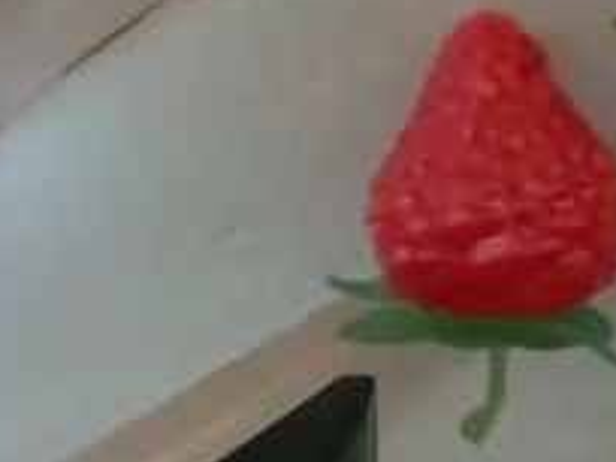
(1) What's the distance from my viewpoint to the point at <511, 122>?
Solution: It's about 10.5 cm away.
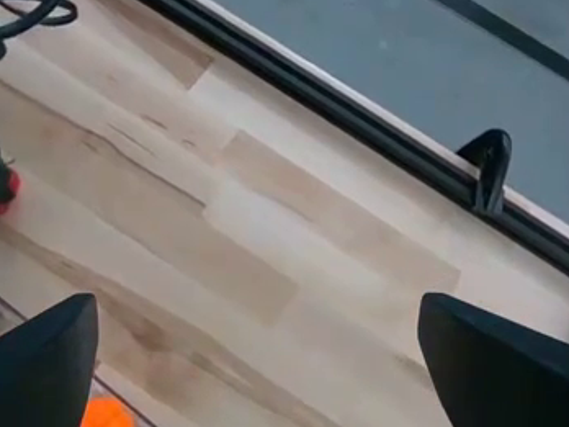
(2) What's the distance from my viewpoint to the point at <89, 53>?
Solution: It's about 44.7 cm away.
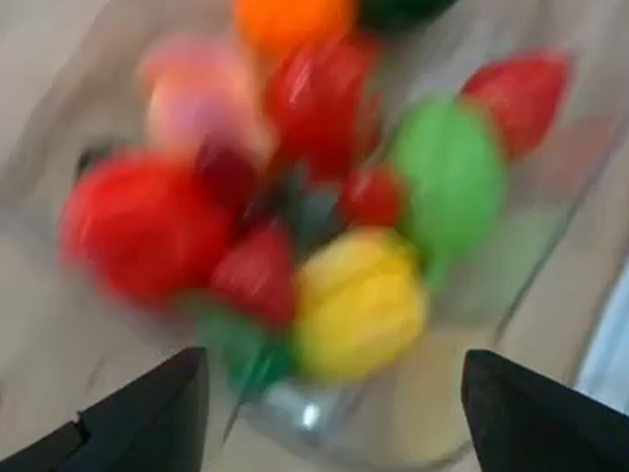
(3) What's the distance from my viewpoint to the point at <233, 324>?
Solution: It's about 18.8 cm away.
